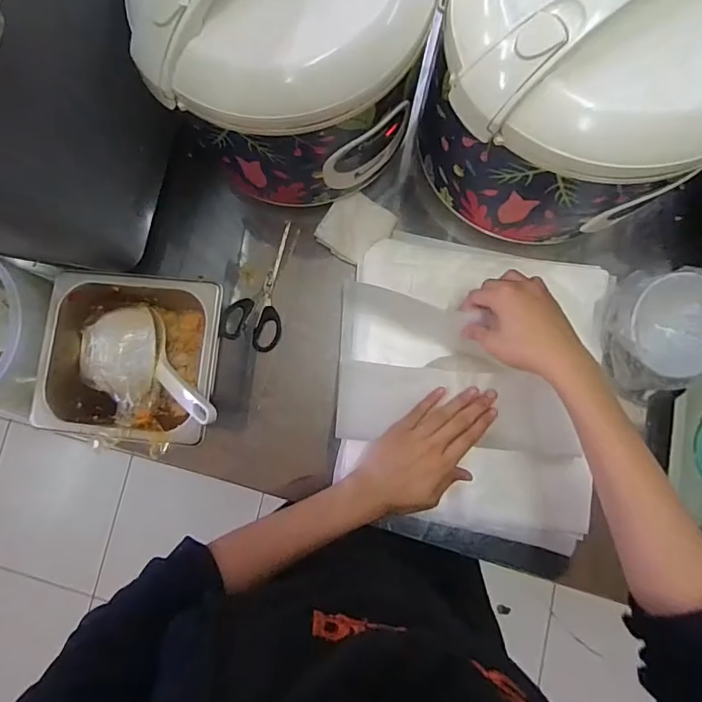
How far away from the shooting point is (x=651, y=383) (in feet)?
1.610

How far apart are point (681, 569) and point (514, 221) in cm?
30.1

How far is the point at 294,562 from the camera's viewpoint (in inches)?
17.14

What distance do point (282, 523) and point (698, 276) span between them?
1.502 ft

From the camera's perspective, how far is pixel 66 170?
1.344 ft

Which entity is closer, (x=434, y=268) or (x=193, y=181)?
(x=434, y=268)

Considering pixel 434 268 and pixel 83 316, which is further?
pixel 434 268

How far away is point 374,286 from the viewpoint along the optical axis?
0.535 m

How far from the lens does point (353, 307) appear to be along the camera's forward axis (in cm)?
53.5

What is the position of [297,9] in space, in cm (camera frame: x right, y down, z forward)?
(-4.0, -25.3, 32.9)

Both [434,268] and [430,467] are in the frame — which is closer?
[430,467]

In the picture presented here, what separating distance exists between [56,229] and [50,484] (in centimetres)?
142.6

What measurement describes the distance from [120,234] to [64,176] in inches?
3.81

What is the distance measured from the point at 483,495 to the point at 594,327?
21.5 cm

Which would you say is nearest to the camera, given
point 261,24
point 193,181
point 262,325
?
point 261,24

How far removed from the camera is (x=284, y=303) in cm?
54.5

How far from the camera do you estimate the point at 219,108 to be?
0.355 metres

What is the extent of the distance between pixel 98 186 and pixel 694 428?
0.654 metres

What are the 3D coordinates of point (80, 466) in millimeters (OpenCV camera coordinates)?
(-922, 387, 1590)

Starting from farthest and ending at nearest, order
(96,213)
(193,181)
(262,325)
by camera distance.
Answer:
(193,181), (262,325), (96,213)

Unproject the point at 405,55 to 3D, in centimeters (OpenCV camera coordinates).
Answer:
(4.1, -22.8, 35.3)

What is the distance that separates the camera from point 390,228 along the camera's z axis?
1.793 ft

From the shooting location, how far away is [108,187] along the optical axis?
461 millimetres
